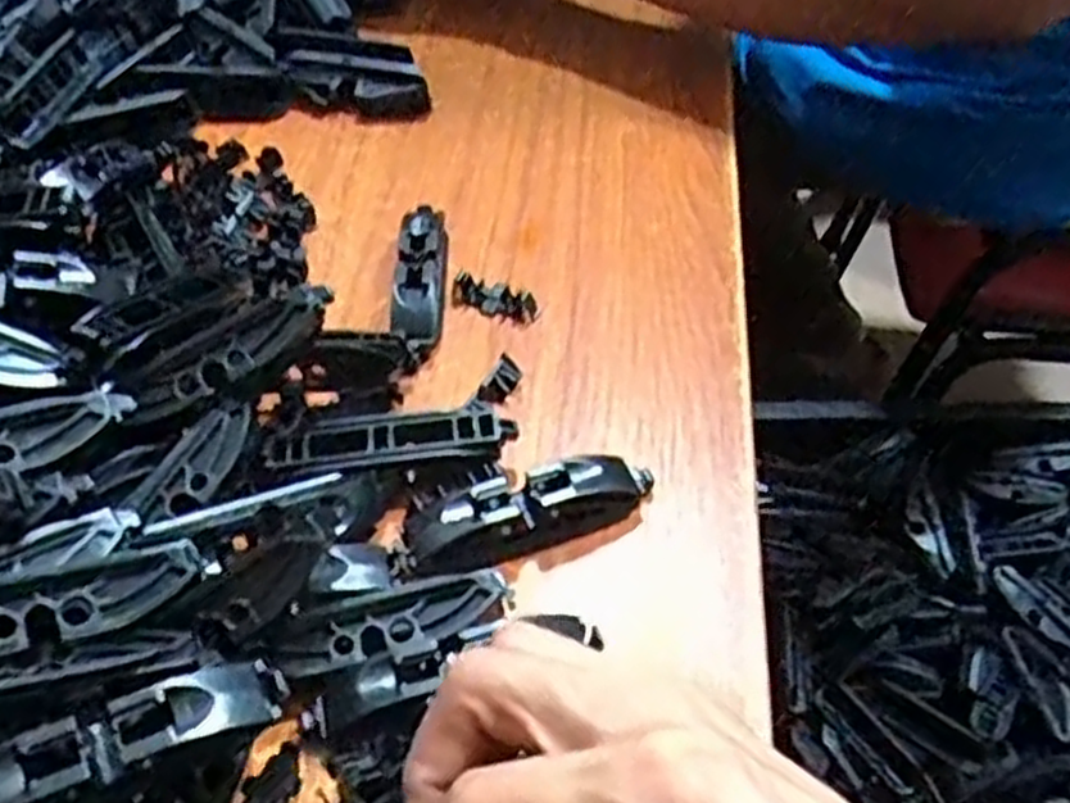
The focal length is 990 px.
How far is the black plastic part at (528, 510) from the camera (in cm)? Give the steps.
Opposite edges: (406, 548), (650, 473)
True size ≈ 7.9 cm
Size in pixels = √((650 − 406)² + (548 − 473)²) = 255 px
Depth = focal length × true size / size in pixels = 990 × 7.9 / 255 = 30.7 cm
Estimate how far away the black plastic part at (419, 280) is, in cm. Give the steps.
Opposite edges: (426, 204), (413, 350)
True size ≈ 5.6 cm
Size in pixels = √((426 − 413)² + (350 − 204)²) = 147 px
Depth = focal length × true size / size in pixels = 990 × 5.6 / 147 = 37.7 cm
